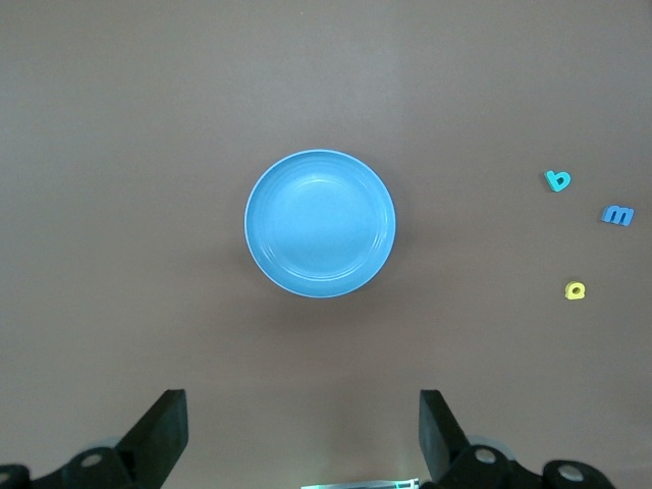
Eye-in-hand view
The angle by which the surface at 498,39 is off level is 0 deg.
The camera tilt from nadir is 13 deg.
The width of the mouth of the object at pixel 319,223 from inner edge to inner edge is 7.3 inches.
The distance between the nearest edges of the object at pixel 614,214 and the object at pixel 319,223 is 11.4 inches.
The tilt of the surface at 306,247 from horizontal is 2 deg.
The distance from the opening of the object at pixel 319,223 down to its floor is 0.8 inches.
